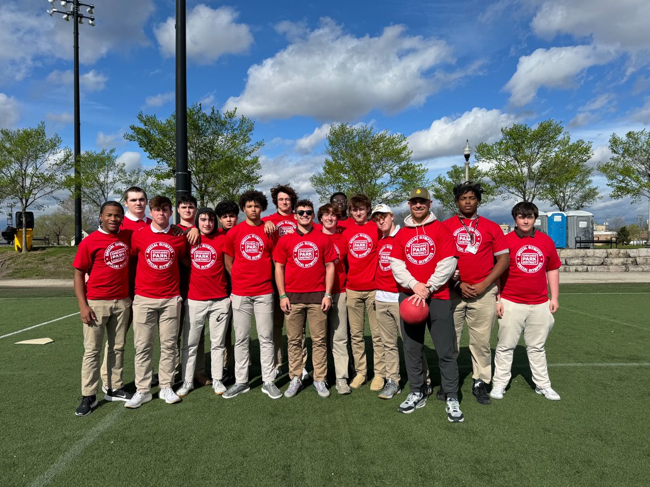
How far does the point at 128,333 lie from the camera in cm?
715

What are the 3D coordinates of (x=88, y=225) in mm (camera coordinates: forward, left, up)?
(43299, 24955, 1865)

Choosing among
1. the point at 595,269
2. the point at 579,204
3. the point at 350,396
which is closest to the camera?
the point at 350,396

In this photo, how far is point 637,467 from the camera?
116 inches

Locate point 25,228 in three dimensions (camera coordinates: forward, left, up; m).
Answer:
(19.87, 14.52, 0.75)

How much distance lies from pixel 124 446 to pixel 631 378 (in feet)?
17.6

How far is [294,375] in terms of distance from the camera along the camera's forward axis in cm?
444

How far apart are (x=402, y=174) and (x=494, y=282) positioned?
23.6m

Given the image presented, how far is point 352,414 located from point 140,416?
197cm

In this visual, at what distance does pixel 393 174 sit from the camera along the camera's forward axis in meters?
27.2

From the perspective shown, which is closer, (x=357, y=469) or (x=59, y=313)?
(x=357, y=469)

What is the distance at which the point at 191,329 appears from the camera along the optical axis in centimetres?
431

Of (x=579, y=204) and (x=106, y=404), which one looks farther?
(x=579, y=204)

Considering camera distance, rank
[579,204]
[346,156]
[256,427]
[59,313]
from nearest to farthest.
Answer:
[256,427] → [59,313] → [346,156] → [579,204]

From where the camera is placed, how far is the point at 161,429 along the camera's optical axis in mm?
3544

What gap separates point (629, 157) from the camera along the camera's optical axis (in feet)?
79.8

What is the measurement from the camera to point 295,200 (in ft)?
16.2

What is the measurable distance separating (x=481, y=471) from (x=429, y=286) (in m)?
1.47

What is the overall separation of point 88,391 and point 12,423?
63cm

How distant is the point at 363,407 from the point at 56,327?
21.0 ft

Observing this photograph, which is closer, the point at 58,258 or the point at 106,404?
the point at 106,404

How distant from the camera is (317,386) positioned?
4359 mm

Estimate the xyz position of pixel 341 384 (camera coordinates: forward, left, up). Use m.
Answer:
(4.37, -0.17, -1.50)
